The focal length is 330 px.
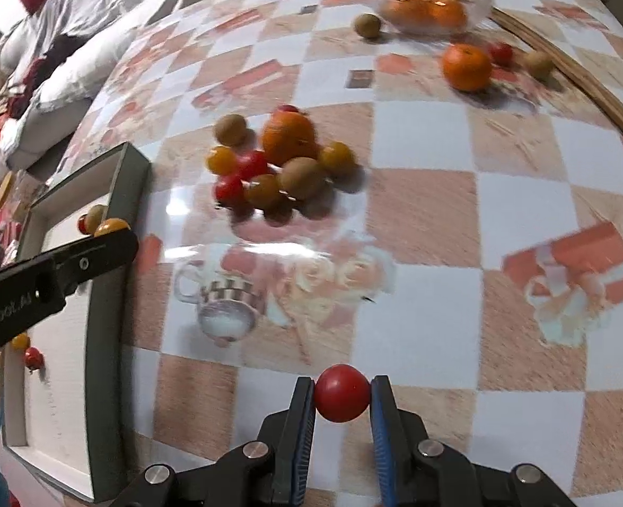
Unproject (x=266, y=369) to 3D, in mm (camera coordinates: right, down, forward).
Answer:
(-26, 64, 173)

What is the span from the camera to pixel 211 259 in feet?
0.69

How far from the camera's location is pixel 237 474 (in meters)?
0.06

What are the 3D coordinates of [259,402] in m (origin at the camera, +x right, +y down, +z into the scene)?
(-0.031, 0.082, 0.168)

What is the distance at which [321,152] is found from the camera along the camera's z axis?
196 millimetres

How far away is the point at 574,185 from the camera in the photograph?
156 mm

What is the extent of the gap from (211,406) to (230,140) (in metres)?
0.19

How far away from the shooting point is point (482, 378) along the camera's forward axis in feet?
0.45

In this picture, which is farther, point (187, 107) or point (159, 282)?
point (187, 107)

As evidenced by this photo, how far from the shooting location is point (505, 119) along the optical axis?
0.613ft

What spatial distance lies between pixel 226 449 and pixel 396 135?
22.5 cm

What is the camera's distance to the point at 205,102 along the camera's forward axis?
0.28 meters

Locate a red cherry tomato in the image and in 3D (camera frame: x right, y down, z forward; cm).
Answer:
(342,392), at (1.0, 4.8, 10.5)

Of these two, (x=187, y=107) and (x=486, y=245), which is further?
(x=187, y=107)

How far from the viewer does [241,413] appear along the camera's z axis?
16.8 centimetres

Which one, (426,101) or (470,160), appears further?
(426,101)

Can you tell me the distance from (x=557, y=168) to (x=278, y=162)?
18.2 centimetres

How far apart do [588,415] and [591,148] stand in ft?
0.59
